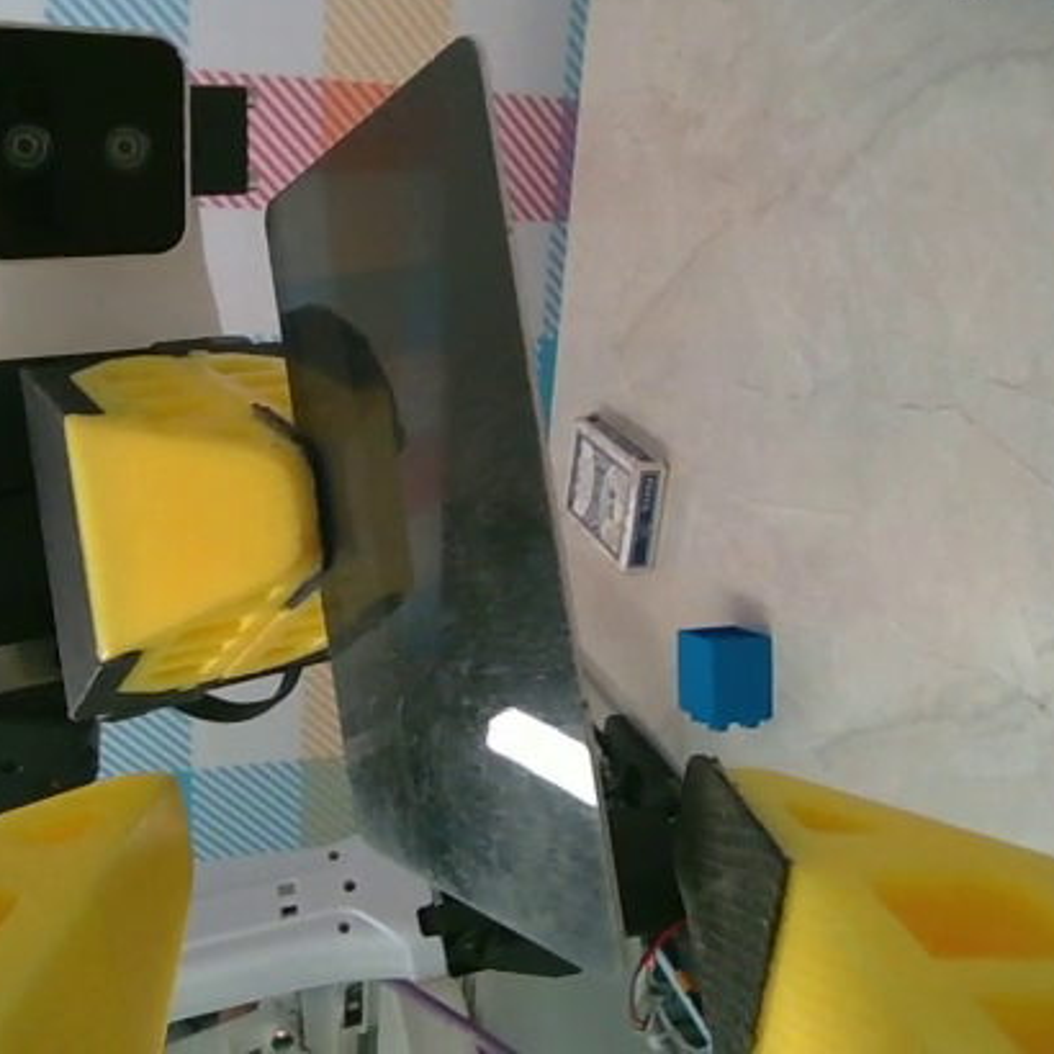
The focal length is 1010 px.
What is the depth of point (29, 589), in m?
0.184
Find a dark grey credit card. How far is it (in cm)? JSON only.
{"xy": [438, 592], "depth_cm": 10.5}
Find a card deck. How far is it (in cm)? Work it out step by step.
Position in the image: (615, 489)
Edges: (607, 557), (622, 434)
Size in pixels = √((622 − 607)² + (557 − 434)²) = 124 px
Actual size ≈ 7.3 cm
Depth = focal length × actual size / size in pixels = 1010 × 7.3 / 124 = 59.5 cm
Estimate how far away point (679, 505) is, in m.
0.546
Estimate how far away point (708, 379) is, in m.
0.514
